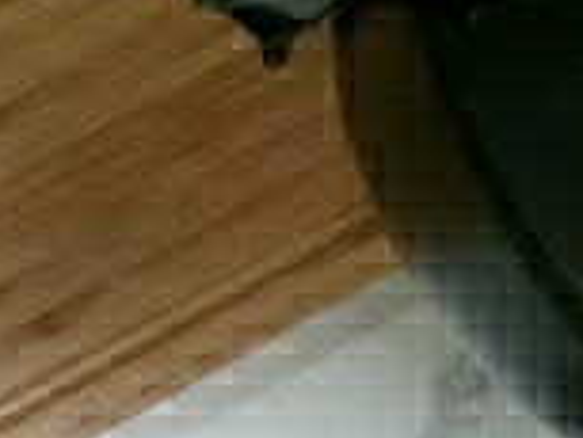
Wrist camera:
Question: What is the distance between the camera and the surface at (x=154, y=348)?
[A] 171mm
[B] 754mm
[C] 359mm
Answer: C

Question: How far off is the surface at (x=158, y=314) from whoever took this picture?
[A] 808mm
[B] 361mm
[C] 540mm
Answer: B

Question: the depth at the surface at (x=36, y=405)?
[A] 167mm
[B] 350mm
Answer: B

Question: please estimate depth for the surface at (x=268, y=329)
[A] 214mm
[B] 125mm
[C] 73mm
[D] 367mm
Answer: D

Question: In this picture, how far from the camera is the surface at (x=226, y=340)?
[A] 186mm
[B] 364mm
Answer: B

